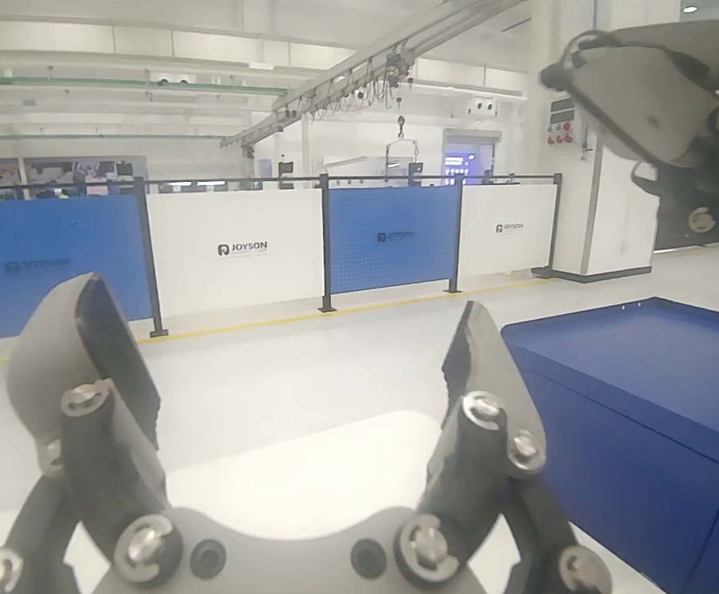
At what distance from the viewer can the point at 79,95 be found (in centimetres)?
432.7

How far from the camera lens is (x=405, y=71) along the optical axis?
503.7 cm

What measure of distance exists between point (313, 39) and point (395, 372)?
4.89 meters

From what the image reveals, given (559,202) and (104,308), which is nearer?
(104,308)

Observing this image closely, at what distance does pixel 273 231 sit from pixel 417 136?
3366 mm

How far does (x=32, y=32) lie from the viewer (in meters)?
3.66

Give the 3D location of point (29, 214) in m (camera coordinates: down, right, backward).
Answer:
(-0.542, -2.142, -2.127)

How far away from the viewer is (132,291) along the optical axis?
258.8cm

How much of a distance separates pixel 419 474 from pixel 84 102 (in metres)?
5.98

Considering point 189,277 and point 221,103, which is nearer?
point 189,277

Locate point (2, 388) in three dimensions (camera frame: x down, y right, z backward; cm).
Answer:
(53.0, -202.3, -181.9)

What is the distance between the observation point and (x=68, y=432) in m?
0.06

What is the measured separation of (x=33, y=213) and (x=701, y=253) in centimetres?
695.6

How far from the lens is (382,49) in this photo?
4.83 meters

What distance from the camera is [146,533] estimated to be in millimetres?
56

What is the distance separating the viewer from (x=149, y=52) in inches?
172.64

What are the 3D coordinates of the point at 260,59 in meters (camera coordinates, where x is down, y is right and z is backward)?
(-3.366, -1.372, -5.137)

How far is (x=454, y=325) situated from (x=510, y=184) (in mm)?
1809

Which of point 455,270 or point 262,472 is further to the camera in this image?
point 455,270

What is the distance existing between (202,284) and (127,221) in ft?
2.35

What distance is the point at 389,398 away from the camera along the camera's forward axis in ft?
6.68

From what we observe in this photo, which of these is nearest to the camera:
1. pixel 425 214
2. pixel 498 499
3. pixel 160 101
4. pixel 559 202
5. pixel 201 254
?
pixel 498 499

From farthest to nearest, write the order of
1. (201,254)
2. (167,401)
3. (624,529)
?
(201,254) → (167,401) → (624,529)
